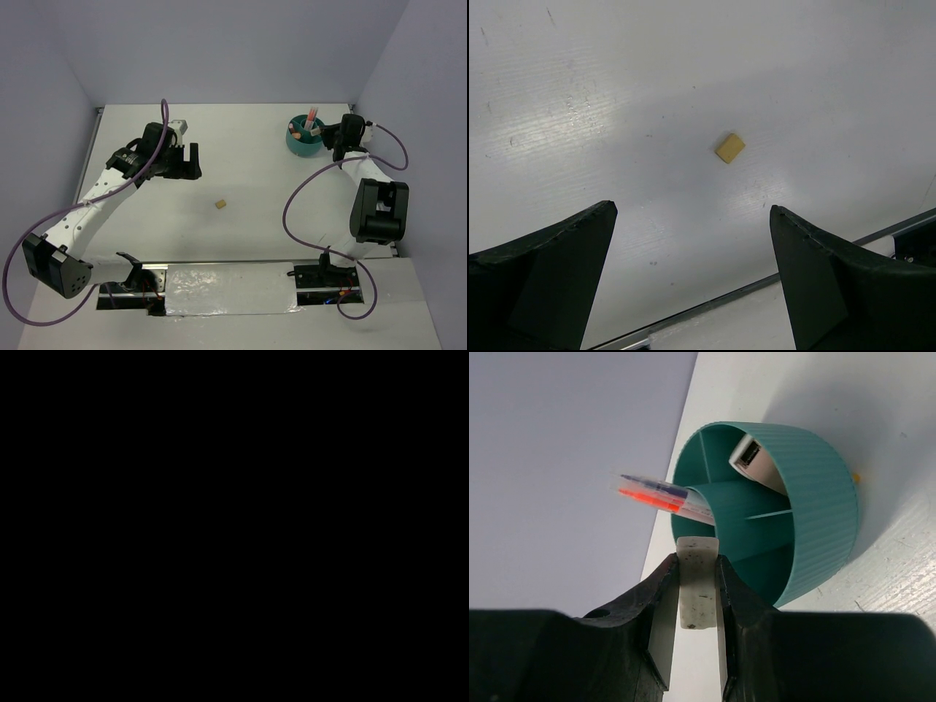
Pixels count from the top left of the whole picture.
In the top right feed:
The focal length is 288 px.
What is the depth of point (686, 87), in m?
0.333
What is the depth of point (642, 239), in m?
0.354
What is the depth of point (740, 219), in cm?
38.4
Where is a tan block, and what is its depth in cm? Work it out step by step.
Pixel: (730, 146)
Endpoints: (721, 158), (739, 138)
Span in pixels = sqrt((739 - 721)^2 + (158 - 138)^2) = 27 px
True span ≈ 3.3 cm
Distance = focal length * true span / span in pixels = 288 * 3.3 / 27 = 35.2 cm
